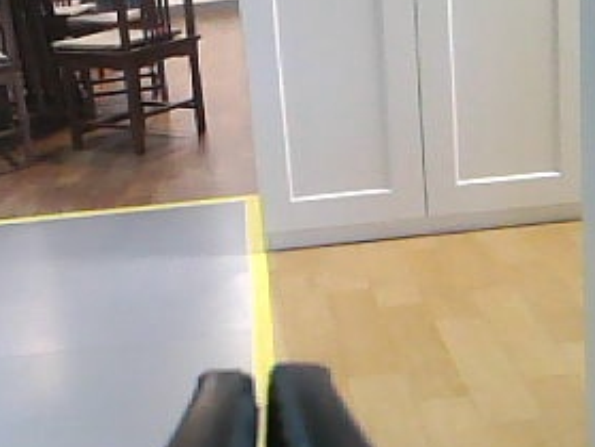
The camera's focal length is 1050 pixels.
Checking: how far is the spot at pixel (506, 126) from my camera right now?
Estimated at 300.4 cm.
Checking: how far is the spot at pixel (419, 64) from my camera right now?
Estimated at 292.1 cm.
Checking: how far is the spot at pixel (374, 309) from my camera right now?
Estimated at 262.4 cm.
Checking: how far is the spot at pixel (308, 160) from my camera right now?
Estimated at 303.9 cm.
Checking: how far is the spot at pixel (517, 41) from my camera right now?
Estimated at 291.8 cm.
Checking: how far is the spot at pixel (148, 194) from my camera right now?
Estimated at 370.5 cm.
